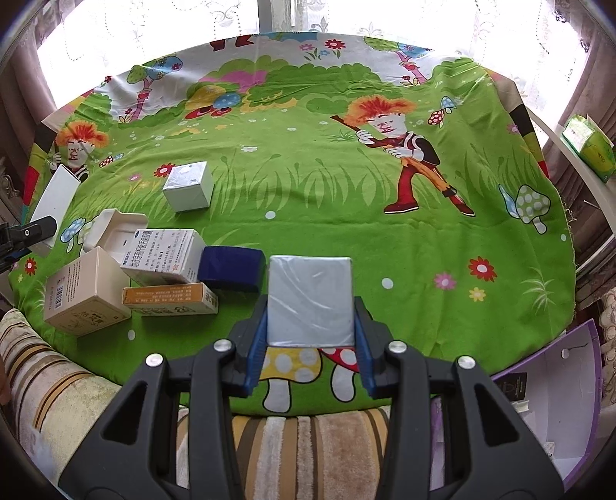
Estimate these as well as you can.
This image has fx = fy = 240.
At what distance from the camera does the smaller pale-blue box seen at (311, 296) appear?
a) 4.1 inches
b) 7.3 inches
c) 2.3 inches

a

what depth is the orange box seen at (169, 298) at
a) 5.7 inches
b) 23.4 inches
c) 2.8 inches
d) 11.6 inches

a

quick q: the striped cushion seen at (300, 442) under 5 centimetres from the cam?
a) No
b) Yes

a

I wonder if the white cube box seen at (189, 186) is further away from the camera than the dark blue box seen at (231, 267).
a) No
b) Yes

b

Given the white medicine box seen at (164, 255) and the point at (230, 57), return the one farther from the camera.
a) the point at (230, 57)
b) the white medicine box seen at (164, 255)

a

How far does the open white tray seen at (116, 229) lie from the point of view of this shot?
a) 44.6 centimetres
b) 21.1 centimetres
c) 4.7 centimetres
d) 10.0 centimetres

b

